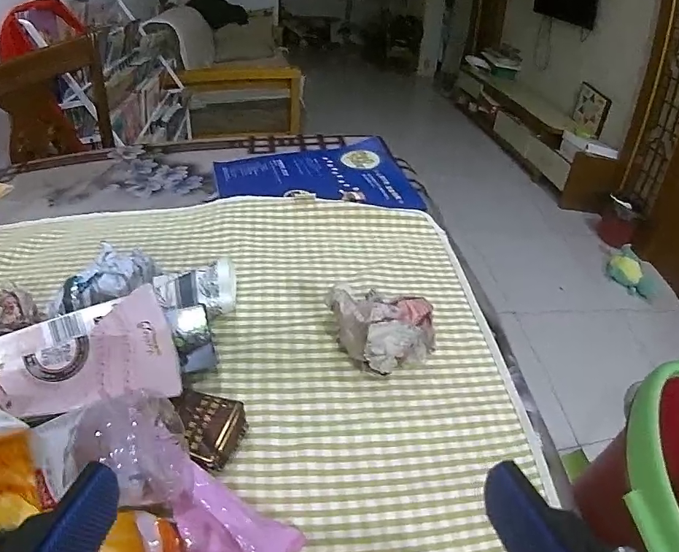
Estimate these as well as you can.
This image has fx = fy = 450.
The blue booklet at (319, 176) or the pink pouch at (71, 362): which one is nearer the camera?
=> The pink pouch.
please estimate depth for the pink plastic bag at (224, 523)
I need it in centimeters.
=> Around 21.0 cm.
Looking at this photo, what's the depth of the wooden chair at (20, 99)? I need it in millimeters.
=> Around 765 mm.
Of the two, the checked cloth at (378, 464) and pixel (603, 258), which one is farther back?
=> Pixel (603, 258).
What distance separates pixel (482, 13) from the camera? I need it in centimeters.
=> Around 363.6 cm.
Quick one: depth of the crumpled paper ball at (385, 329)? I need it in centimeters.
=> Around 31.8 cm.
